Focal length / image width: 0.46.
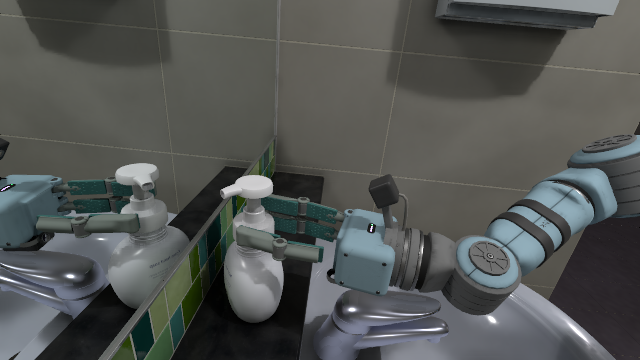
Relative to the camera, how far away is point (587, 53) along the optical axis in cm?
65.8

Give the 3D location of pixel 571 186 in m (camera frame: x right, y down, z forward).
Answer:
(0.284, 0.007, 0.344)

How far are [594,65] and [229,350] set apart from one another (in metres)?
0.89

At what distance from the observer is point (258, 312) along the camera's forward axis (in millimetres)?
354

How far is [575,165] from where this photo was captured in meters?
0.38

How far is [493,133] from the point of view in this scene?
2.425 feet

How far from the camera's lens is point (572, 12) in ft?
1.82

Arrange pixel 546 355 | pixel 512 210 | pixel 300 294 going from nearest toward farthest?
pixel 512 210
pixel 300 294
pixel 546 355

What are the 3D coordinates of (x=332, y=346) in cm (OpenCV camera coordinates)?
(1.8, 23.8, 43.5)

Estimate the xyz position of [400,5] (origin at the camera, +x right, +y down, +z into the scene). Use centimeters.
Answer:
(17.1, -37.0, 64.6)

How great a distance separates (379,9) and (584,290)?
2.37 meters

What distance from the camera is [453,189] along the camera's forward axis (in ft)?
2.64

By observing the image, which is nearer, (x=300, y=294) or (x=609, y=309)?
(x=300, y=294)

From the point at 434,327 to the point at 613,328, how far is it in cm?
207.3

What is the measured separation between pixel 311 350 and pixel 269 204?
0.806 feet

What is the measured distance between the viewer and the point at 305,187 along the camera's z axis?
0.74m

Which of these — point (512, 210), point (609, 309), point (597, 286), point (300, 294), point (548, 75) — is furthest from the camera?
point (597, 286)

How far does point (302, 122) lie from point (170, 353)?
0.56 metres

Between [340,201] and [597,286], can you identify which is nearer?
[340,201]

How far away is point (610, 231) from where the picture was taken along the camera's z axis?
9.100ft

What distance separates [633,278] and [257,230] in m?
3.01

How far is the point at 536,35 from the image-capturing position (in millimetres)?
651

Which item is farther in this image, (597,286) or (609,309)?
(597,286)
